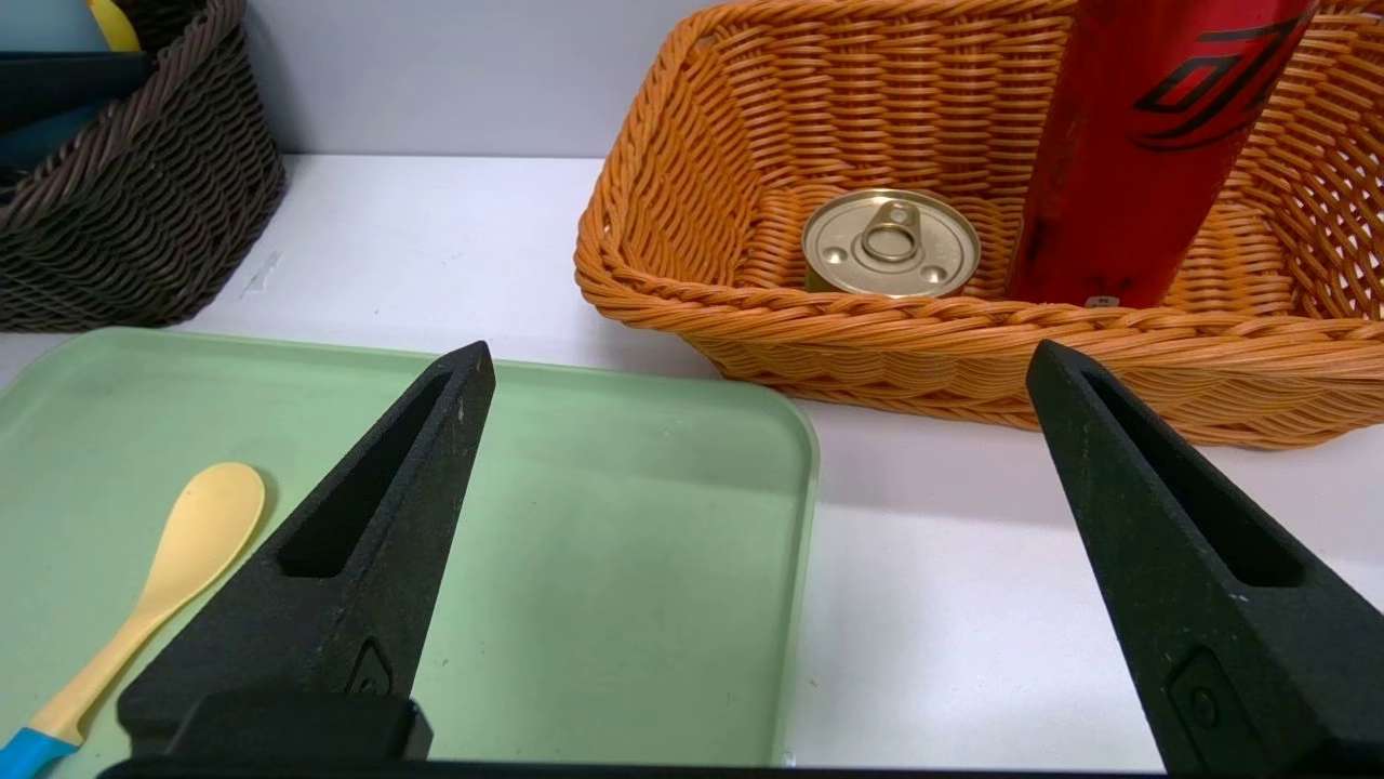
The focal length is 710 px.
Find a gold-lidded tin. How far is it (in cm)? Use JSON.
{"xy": [891, 245], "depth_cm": 26.8}
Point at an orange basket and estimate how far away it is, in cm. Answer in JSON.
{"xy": [814, 98], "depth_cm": 32.9}
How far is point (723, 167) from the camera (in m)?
0.320
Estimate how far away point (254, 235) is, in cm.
39.4
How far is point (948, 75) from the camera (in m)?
0.308
